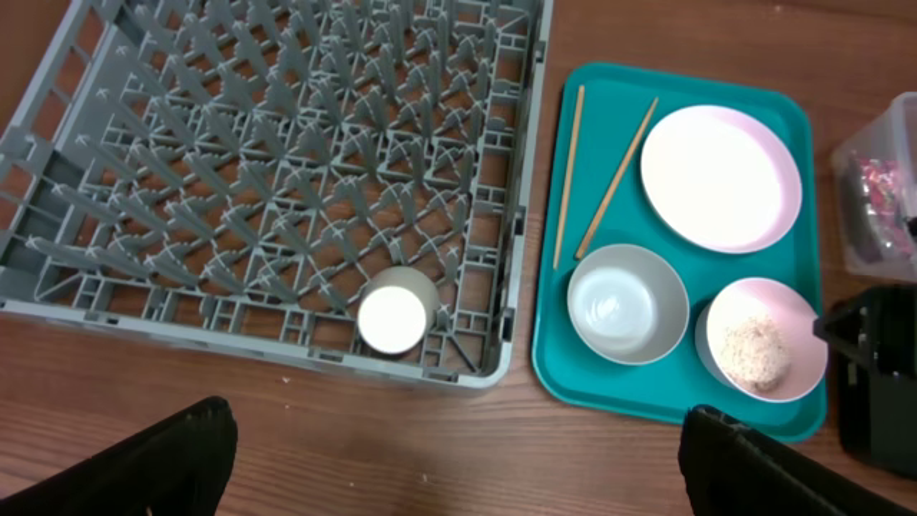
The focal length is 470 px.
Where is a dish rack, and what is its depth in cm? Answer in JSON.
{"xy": [262, 149], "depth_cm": 52.9}
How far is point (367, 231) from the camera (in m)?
0.504
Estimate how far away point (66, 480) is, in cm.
6.0
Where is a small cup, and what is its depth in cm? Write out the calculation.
Location: (399, 303)
Edge pixels: (363, 299), (432, 322)
Size in pixels = sqrt((432 - 363)^2 + (322 - 299)^2) = 73 px
True size: about 6.0 cm
Depth = focal length * true size / size in pixels = 470 * 6.0 / 73 = 38.6 cm
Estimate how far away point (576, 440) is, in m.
0.461
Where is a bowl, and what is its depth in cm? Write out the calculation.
Location: (628, 308)
Edge pixels: (568, 305), (688, 305)
Size in pixels = 688 - 568 = 120 px
True size: about 11.7 cm
Depth = focal length * true size / size in pixels = 470 * 11.7 / 120 = 45.8 cm
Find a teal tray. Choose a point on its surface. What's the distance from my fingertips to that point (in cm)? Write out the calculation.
Where the fingertips would meet: at (455, 424), depth: about 9.5 cm
Teal tray: at (654, 392), depth: about 47.5 cm
Forward = object depth - fingertip depth = 47.5 - 9.5 = 38.0 cm
Right of the fingertips: about 20.0 cm
Down from the fingertips: about 10.2 cm
Distance = sqrt(forward^2 + right^2 + down^2) = sqrt(38.0^2 + 20.0^2 + 10.2^2) = 44.1 cm
